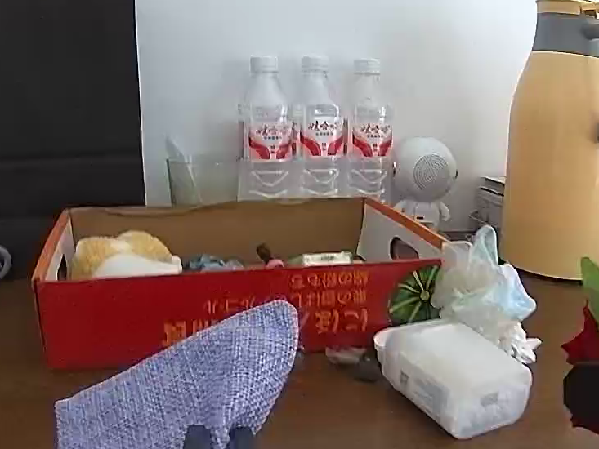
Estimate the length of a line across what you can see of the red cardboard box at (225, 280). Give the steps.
True size ≈ 27.3 cm
Endpoints: (33, 290), (410, 272)
Size in pixels = √((410 − 33)² + (290 − 272)²) = 377 px
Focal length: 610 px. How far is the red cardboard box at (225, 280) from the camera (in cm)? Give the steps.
Distance from the camera = focal length × true size / size in pixels = 610 × 27.3 / 377 = 44.2 cm
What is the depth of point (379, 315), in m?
0.454
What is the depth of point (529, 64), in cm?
58.6
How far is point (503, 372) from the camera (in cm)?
34.3
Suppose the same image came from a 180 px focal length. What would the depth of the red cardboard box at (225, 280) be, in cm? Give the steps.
Distance from the camera = focal length × true size / size in pixels = 180 × 27.3 / 377 = 13.0 cm
